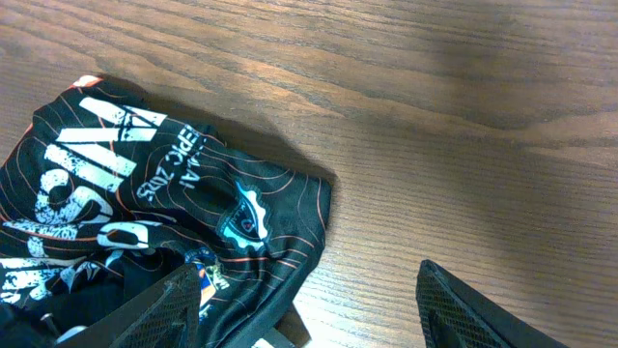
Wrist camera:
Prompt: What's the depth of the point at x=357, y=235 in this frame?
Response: 0.234 m

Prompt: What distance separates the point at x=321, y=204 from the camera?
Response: 0.213 m

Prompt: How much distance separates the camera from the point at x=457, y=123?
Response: 0.239 m

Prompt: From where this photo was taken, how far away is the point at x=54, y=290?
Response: 0.203 m

